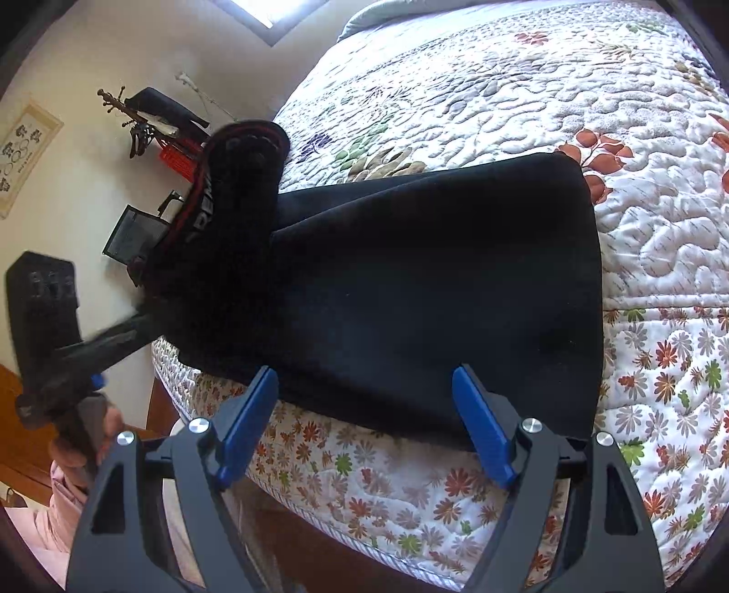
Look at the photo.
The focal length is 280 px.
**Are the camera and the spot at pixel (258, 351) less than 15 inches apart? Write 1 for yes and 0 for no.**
1

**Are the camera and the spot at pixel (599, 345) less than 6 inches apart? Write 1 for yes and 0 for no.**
1

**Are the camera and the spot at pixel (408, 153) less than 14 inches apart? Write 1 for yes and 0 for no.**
1

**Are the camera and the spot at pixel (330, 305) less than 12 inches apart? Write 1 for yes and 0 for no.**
1

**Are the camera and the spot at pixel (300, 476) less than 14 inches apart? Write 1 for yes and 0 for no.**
1

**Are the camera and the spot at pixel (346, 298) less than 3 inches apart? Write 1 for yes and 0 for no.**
0

